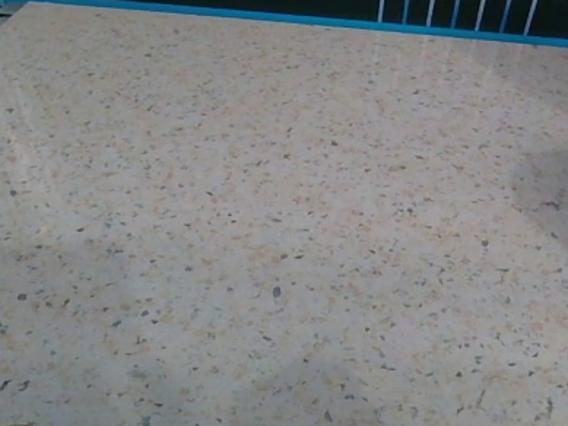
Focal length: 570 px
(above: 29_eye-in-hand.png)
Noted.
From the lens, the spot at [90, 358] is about 207 mm away.
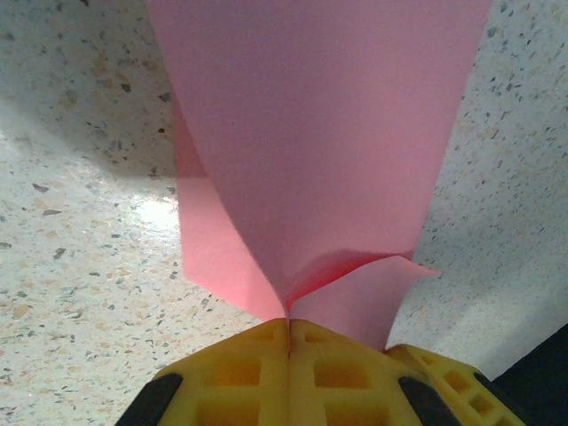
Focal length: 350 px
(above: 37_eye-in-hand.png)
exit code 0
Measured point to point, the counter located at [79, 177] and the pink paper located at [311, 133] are 63 mm apart.
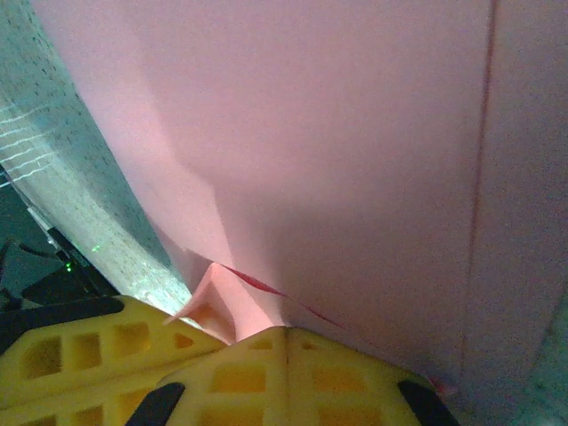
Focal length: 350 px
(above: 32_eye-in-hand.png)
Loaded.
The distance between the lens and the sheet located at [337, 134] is 47 mm.
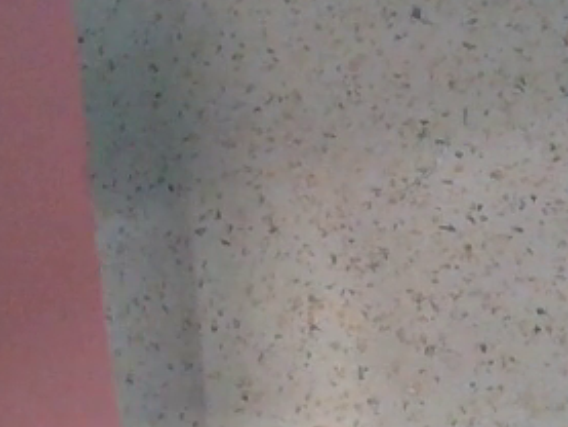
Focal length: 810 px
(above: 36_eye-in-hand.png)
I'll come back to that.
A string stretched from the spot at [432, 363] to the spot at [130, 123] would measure 151 mm.
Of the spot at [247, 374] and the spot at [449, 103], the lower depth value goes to the spot at [449, 103].
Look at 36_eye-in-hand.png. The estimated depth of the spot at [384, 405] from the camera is 254 mm.
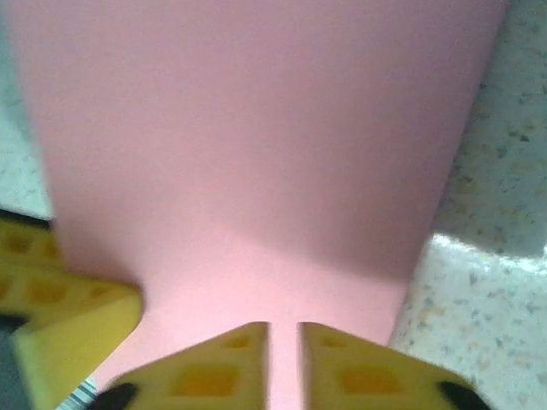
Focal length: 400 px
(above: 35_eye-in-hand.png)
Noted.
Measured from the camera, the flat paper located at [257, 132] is 96 mm away.
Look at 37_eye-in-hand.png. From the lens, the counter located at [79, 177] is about 85 mm away.
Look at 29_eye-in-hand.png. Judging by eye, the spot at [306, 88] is 352 mm from the camera.
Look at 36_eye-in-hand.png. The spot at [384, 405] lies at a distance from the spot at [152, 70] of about 152 mm.
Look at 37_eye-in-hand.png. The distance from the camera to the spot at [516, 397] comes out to 575 mm.
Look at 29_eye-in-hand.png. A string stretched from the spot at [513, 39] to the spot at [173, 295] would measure 324 mm.
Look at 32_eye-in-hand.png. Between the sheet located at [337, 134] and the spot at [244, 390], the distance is 57 mm.
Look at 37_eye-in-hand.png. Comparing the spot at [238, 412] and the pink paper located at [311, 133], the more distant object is the pink paper located at [311, 133].
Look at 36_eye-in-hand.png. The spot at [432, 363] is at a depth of 245 mm.
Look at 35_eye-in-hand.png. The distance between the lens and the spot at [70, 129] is 104 mm.
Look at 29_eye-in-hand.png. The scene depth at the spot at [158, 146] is 307 mm.
